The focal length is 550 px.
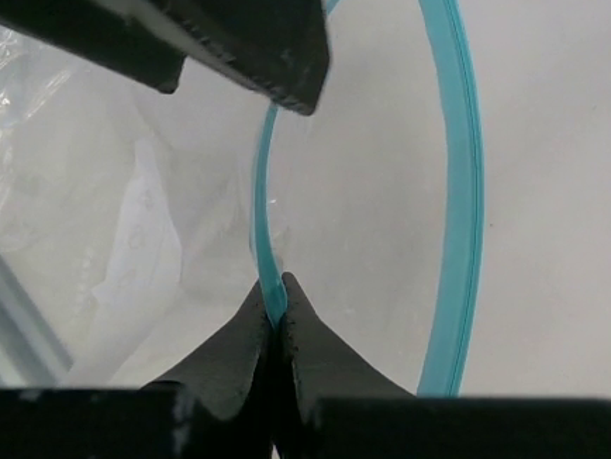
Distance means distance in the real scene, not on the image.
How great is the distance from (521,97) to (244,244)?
196 mm

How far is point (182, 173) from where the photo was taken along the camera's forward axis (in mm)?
328

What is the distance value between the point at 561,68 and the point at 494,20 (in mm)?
52

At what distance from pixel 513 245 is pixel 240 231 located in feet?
0.55

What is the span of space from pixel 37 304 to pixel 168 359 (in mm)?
84

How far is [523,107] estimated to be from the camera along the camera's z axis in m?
0.35

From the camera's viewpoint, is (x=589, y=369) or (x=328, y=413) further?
(x=589, y=369)

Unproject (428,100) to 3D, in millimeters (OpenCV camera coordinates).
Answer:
(76, -82, 345)

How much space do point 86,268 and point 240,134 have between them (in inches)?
4.83

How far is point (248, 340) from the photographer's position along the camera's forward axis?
110 mm

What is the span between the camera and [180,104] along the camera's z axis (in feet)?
1.09

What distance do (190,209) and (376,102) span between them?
13.2 cm

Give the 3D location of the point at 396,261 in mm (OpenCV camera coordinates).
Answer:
(54, 17, 330)

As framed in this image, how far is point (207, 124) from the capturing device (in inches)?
13.11

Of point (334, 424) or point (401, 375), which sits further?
point (401, 375)

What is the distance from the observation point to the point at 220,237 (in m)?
0.33

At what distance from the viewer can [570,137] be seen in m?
0.35

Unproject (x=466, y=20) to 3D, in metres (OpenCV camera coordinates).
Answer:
(0.102, -0.134, 0.353)

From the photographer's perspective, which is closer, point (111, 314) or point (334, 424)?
point (334, 424)

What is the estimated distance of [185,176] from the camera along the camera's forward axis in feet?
1.08

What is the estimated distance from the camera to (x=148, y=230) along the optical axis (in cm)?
32.3
